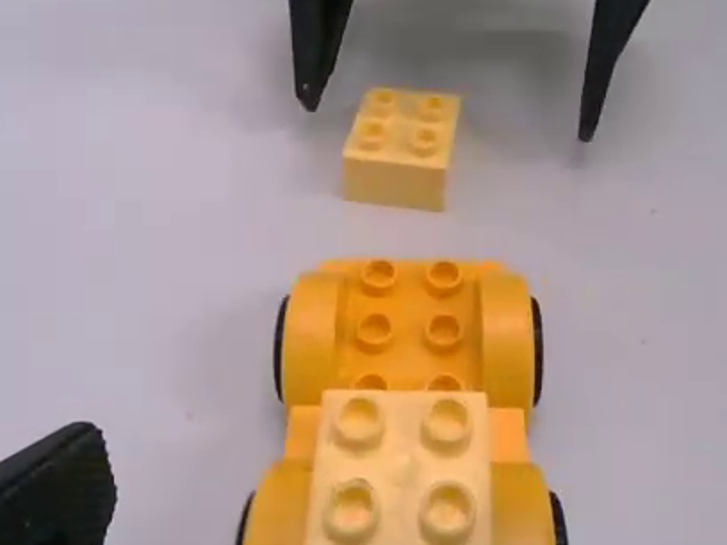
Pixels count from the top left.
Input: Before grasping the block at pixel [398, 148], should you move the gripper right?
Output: no
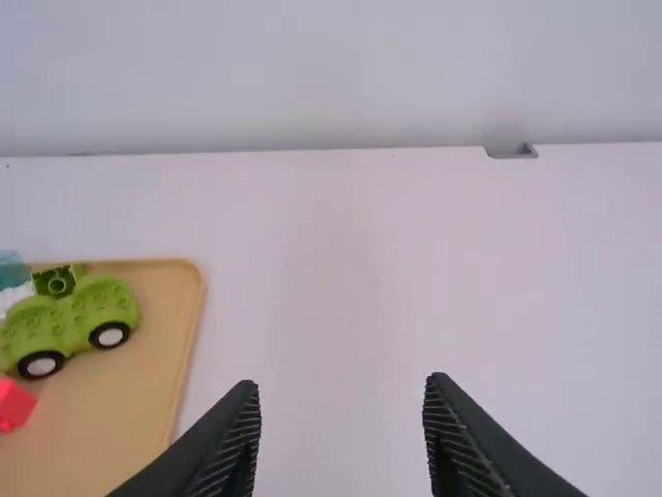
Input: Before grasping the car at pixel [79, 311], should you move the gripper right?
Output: no
